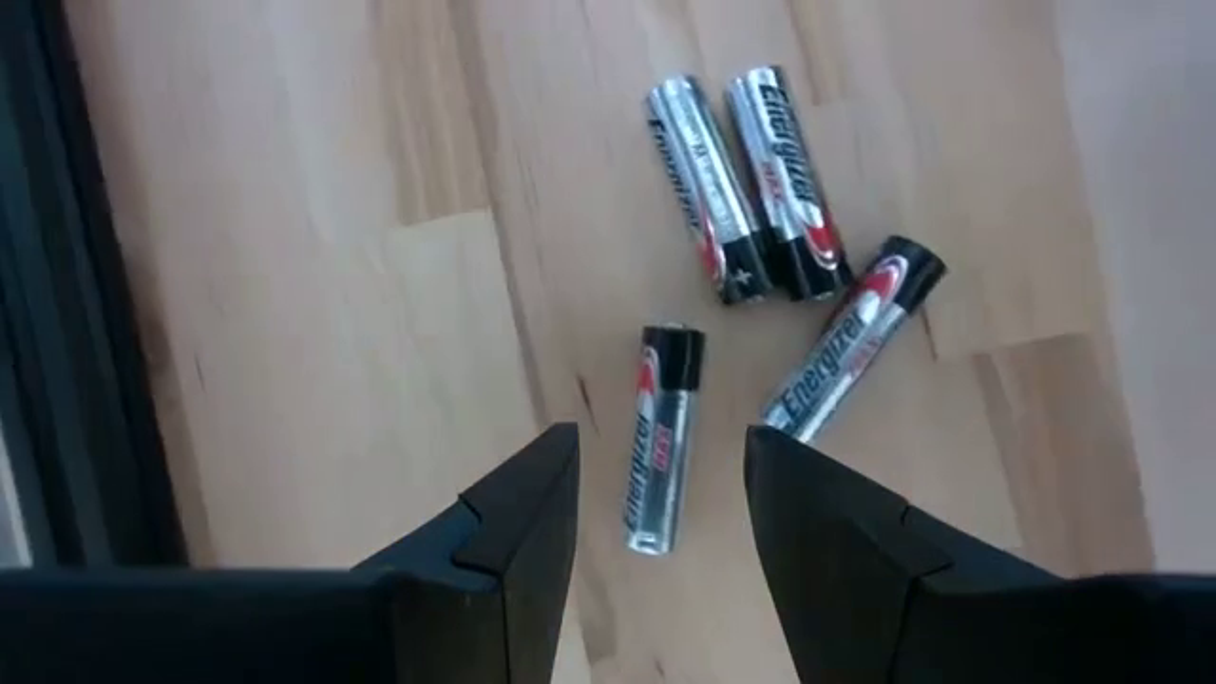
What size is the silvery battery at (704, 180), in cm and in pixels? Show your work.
Real size ~ 5.1 cm
Edge pixels: (664, 82), (753, 299)
Apparent size = sqrt((753 - 664)**2 + (299 - 82)**2) = 235 px
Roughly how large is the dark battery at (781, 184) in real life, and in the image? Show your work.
Real size ~ 5.0 cm
Edge pixels: (746, 73), (818, 297)
Apparent size = sqrt((818 - 746)**2 + (297 - 73)**2) = 235 px
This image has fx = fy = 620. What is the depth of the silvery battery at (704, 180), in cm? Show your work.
Distance = focal length * real size / apparent size = 620 * 5.1 / 235 = 13.5 cm
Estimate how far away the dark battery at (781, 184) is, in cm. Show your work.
Distance = focal length * real size / apparent size = 620 * 5.0 / 235 = 13.2 cm
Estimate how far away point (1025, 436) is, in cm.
13.7
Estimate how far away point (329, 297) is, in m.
0.15
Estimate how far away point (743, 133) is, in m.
0.13
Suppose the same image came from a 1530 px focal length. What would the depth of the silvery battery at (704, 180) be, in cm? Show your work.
Distance = focal length * real size / apparent size = 1530 * 5.1 / 235 = 33.2 cm
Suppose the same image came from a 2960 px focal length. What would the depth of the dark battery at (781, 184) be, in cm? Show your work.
Distance = focal length * real size / apparent size = 2960 * 5.0 / 235 = 63.0 cm
